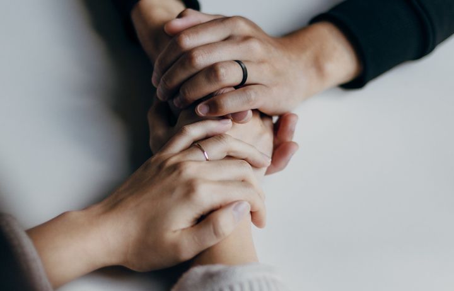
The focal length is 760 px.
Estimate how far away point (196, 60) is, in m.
0.586
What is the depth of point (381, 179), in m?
0.604
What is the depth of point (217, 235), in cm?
51.6
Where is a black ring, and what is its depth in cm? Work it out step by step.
Pixel: (244, 74)
Edges: (239, 87), (242, 62)
Span in pixels = √((242 - 239)² + (87 - 62)²) = 25 px
Physical span ≈ 2.0 cm
Distance from the camera = focal length × physical span / span in pixels = 760 × 2.0 / 25 = 60.8 cm
